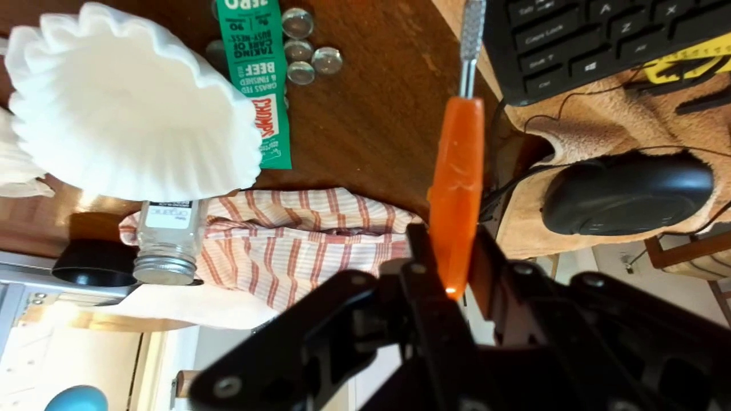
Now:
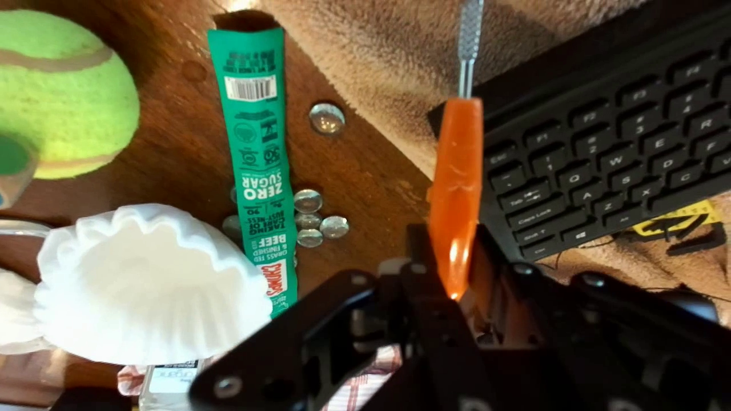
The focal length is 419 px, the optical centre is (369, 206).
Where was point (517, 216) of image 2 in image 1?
[525, 31]
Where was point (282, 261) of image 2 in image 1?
[272, 96]
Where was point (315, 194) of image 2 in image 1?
[305, 13]
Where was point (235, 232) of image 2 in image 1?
[220, 59]
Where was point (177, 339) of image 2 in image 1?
[170, 181]
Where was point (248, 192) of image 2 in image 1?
[229, 0]
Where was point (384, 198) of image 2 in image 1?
[381, 25]
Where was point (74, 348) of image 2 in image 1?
[64, 176]
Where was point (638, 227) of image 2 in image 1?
[652, 71]
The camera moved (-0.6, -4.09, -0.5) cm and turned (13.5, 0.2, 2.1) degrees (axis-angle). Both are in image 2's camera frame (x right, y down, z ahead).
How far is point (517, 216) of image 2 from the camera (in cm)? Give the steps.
Same point in image 1: (525, 31)
Lens distortion: small
Without the rotation = (525, 31) rotated by (-13.5, -0.2, -2.1) degrees = (509, 133)
Disparity in y = 133 - 216 = -83 px
Pixels from centre = 133 - 206 = -73 px
Depth = (focal length · move down - pixels from centre · move ahead) / disparity = (419 · (-4.09) - (-73) · (-0.5)) / (-83) = (-1713.71 - 36.5) / (-83) = -1750.21 / (-83) = 21.1 cm
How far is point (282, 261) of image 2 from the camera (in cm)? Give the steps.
Same point in image 1: (272, 96)
Lens distortion: small
Without the rotation = (272, 96) rotated by (-13.5, -0.2, -2.1) degrees = (271, 201)
Disparity in y = 201 - 261 = -60 px
Pixels from centre = 201 - 206 = -5 px
Depth = (focal length · move down - pixels from centre · move ahead) / disparity = (419 · (-4.09) - (-5) · (-0.5)) / (-60) = (-1713.71 - 2.5) / (-60) = -1716.21 / (-60) = 28.6 cm
